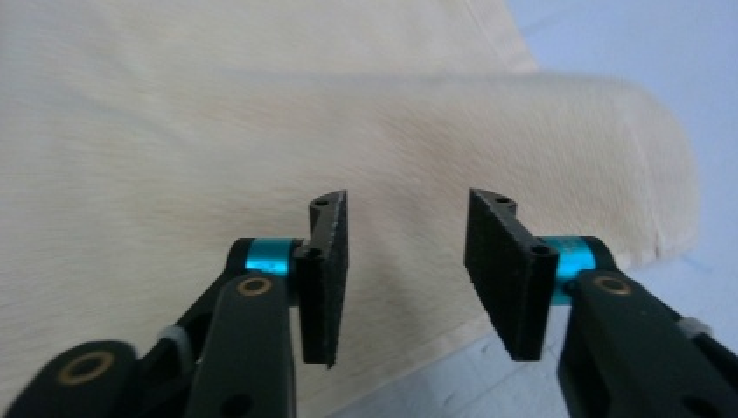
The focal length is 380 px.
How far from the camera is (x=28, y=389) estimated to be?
0.160ft

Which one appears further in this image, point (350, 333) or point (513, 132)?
point (513, 132)

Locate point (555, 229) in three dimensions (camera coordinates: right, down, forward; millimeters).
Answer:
(63, 7, 128)

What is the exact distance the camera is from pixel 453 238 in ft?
0.425

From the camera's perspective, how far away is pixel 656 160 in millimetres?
146

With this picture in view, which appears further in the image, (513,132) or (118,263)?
(513,132)

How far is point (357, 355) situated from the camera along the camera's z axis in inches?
4.49

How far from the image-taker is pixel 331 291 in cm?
7.7

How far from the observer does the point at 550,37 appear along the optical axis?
171 mm

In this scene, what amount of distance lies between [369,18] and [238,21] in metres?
0.059

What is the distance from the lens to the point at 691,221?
0.136 meters

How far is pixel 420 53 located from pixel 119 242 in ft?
0.450

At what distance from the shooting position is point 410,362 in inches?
4.47

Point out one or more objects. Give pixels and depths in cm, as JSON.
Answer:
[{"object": "towel", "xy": [261, 130], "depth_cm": 14.6}]

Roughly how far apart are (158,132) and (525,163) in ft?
0.461

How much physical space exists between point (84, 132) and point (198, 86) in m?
0.046

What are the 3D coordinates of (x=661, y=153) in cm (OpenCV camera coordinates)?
(11.5, -2.2, 14.8)
